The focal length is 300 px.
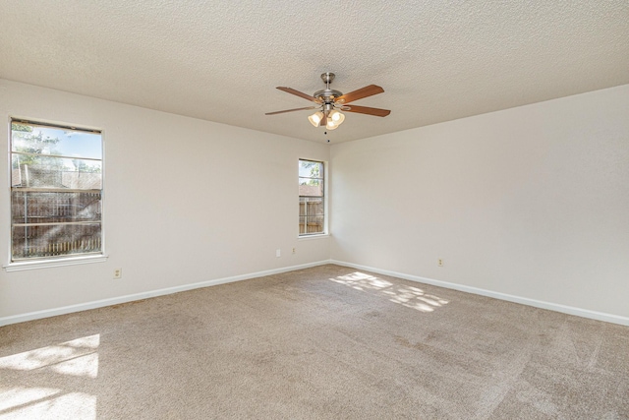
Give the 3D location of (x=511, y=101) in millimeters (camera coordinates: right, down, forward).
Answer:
(2349, -1289, 3562)

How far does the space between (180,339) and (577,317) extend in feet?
13.9

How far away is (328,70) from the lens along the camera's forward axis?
2.73 metres

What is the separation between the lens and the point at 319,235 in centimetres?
609

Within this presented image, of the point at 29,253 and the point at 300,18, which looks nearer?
the point at 300,18

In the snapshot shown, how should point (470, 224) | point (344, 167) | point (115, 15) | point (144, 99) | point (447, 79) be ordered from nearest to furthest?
point (115, 15), point (447, 79), point (144, 99), point (470, 224), point (344, 167)

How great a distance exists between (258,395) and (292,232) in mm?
3704

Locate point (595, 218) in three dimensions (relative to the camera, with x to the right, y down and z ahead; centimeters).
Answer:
(309, 10, 329)

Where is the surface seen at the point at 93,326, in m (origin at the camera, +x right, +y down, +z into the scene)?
(-2.24, 1.18, 3.04)

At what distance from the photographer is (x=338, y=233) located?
20.0 ft

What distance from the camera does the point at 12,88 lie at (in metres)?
3.09

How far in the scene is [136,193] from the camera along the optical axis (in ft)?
12.6

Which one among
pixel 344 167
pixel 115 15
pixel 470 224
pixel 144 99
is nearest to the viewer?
pixel 115 15

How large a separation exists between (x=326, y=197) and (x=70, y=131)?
422cm

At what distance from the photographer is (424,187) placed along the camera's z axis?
4.77 m

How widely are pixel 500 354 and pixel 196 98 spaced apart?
4023 mm

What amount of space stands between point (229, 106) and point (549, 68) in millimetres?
3385

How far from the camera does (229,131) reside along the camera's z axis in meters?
4.71

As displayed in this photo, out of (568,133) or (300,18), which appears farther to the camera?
(568,133)

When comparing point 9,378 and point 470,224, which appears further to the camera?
point 470,224

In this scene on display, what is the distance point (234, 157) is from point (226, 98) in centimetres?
139

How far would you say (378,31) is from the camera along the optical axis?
216 centimetres

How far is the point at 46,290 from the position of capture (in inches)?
129
